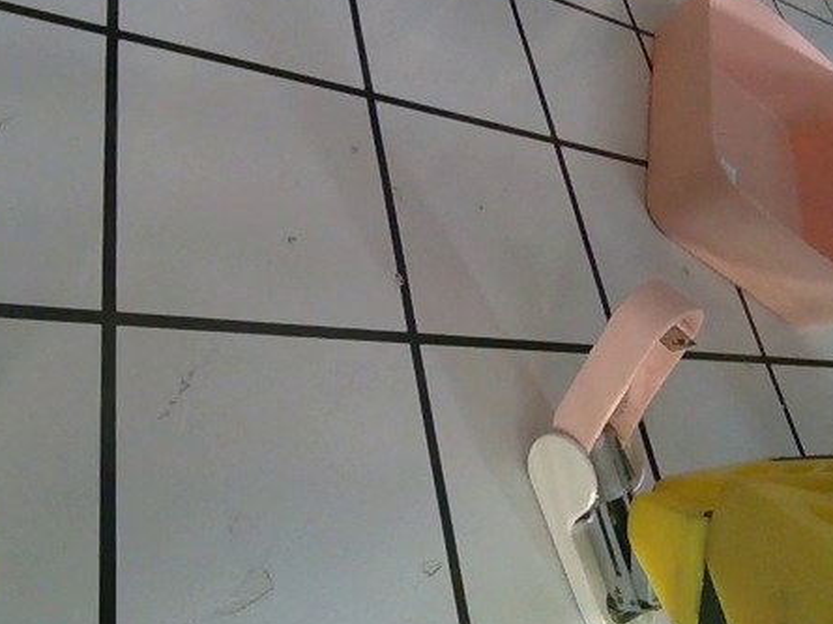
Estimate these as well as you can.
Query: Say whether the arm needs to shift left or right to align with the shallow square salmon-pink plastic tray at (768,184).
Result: right
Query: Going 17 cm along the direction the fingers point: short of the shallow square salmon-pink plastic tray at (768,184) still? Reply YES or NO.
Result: YES.
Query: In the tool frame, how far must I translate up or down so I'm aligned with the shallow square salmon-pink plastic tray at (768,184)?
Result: Down 8.1 cm.
